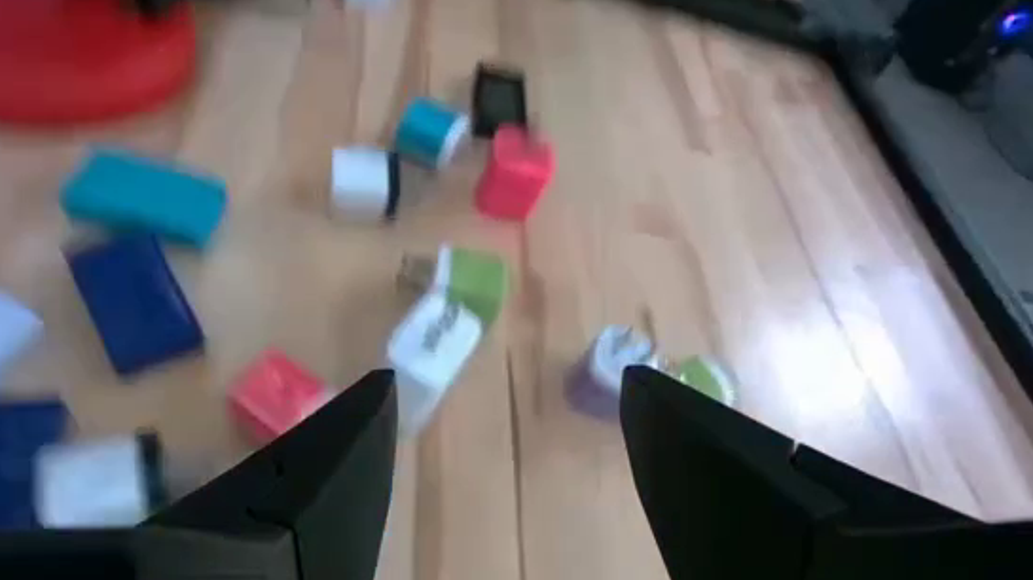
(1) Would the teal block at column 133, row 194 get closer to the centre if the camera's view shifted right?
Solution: no
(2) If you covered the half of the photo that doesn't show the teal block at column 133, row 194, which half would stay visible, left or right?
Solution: left
